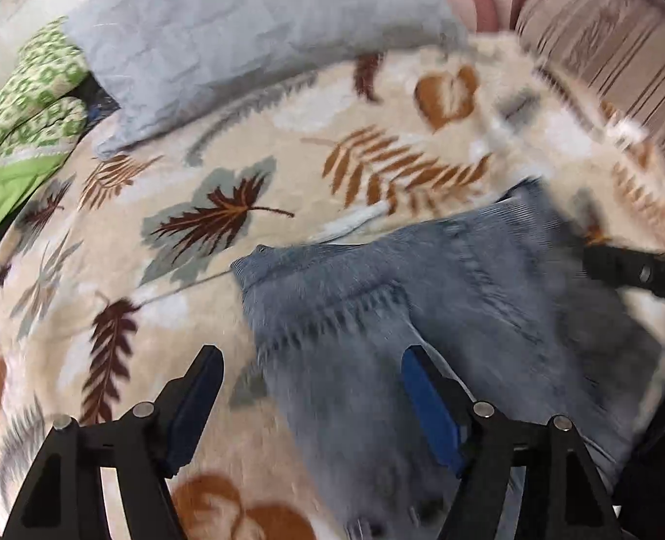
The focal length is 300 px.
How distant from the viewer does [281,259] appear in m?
0.168

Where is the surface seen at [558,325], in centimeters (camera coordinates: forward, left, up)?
(13.2, -12.9, -3.1)

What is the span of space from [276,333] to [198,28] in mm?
450

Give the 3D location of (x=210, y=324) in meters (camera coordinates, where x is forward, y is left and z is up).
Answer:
(0.205, 0.089, -0.040)

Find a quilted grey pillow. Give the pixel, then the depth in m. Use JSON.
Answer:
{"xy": [252, 20], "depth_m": 0.312}

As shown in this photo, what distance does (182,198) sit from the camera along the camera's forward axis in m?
0.283

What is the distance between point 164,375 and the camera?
0.186 m

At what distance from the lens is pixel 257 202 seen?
0.267 meters

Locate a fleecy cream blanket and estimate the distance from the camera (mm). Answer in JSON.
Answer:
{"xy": [223, 171], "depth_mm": 298}

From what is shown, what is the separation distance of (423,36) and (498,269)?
0.486 meters

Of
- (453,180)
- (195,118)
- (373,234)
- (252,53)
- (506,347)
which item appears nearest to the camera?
(506,347)

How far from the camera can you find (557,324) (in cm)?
13.2

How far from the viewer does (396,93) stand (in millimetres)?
348

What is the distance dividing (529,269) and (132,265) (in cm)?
32.0

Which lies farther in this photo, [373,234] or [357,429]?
[373,234]

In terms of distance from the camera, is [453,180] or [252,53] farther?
[252,53]

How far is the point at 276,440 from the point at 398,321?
105mm

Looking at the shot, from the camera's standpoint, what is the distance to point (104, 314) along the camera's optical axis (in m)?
0.215

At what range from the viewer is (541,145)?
0.928 feet
